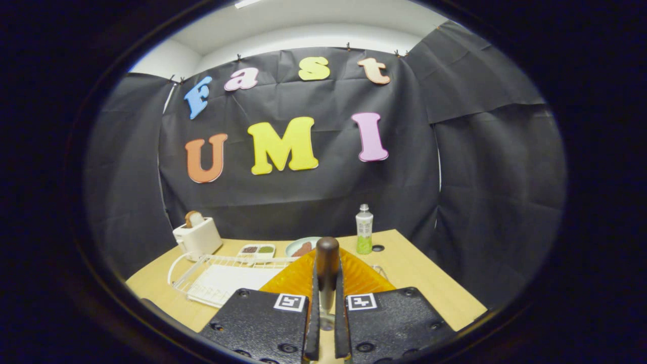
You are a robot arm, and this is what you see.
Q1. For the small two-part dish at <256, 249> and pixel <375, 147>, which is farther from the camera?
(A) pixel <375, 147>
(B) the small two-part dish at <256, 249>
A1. A

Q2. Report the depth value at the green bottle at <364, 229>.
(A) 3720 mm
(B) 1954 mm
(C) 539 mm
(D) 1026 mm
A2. C

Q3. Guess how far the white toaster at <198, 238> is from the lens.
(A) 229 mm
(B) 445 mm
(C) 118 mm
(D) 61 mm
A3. B

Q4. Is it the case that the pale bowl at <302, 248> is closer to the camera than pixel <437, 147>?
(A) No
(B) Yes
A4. B

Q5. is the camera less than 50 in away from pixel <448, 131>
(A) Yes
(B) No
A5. A

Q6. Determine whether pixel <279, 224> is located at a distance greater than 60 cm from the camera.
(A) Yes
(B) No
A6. A

